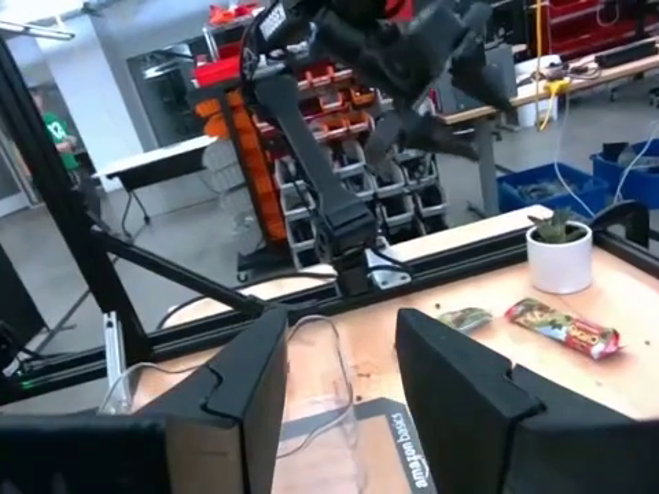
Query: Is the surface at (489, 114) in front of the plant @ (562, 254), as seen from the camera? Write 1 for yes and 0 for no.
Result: 0
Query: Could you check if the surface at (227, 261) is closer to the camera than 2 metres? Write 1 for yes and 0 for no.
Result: 0
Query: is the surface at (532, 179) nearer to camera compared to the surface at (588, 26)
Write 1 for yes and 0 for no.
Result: 1
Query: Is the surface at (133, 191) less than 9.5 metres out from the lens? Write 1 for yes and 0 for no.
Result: 1
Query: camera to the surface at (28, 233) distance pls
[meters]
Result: 4.73 metres.
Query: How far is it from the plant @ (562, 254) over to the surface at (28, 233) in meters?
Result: 5.55 metres.
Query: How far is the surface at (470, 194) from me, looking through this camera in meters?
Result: 3.23 metres.
